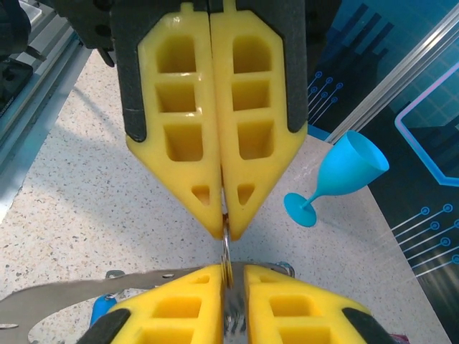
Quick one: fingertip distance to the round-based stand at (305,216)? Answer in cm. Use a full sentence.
The straight-line distance between the gripper tips and the round-based stand at (305,216) is 44.7 cm.
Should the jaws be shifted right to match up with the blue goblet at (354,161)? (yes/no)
Yes
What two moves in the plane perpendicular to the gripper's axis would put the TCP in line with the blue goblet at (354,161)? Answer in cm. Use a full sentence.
The sideways and vertical offset from the gripper's axis to the blue goblet at (354,161) is 17.4 cm right and 8.7 cm down.
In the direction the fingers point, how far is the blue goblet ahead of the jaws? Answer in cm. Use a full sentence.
Along the tool axis, the blue goblet sits beyond the tool tip by 29.9 cm.
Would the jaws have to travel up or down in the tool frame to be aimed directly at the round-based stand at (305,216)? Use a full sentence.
In the gripper's frame, the vertical direction toward the round-based stand at (305,216) is down.
